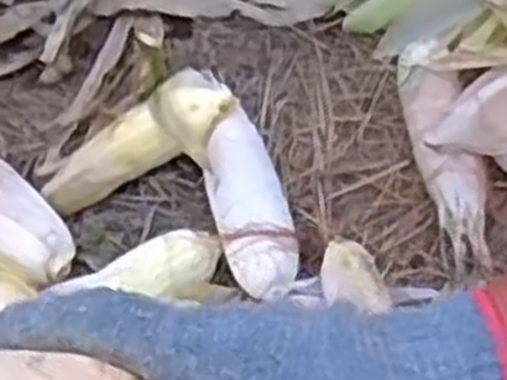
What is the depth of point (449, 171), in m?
0.919
